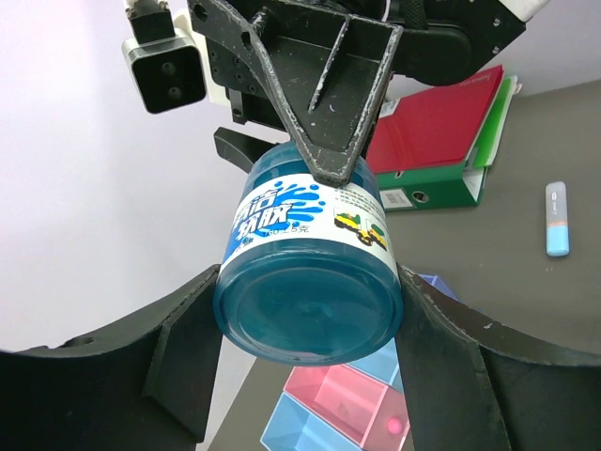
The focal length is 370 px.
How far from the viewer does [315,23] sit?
0.513 feet

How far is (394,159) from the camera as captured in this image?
67.3 centimetres

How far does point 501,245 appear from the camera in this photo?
0.513 meters

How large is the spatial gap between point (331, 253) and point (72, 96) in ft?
1.888

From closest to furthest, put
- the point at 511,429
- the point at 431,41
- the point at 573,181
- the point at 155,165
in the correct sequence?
the point at 511,429 < the point at 431,41 < the point at 573,181 < the point at 155,165

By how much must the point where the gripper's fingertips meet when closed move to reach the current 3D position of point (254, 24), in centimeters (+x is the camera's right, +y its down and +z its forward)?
(-2.2, -10.4, 0.5)

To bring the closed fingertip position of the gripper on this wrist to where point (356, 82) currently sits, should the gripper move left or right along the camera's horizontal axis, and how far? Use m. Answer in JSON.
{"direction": "right", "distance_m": 0.020}

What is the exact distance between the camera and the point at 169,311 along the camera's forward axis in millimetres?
96

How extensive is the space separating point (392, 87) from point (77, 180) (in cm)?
67.7

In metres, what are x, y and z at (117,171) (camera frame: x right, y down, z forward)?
(-0.291, -0.084, 0.566)

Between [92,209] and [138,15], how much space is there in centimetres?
42.1

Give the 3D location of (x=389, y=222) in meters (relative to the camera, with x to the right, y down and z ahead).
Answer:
(0.159, -0.007, 0.699)

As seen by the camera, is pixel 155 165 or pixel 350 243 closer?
pixel 350 243

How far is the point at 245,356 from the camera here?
2.357ft

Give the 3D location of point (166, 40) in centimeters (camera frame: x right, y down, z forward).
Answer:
(-8.3, -11.0, 21.7)

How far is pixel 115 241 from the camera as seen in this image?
0.569 m

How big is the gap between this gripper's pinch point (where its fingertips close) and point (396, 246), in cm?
52.6

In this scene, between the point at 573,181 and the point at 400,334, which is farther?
the point at 573,181

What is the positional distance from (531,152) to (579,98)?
0.374 feet

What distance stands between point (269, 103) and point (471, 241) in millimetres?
434

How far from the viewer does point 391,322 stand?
4.65 inches

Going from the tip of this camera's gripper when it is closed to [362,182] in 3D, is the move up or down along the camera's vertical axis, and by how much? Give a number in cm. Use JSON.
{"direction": "up", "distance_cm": 3.5}

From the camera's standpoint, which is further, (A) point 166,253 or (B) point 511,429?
(A) point 166,253

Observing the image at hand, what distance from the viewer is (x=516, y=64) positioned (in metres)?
0.666

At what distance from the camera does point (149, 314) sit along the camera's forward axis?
9.4cm

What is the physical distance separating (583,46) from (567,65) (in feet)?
0.123

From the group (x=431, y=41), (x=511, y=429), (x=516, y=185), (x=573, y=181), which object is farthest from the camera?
(x=516, y=185)
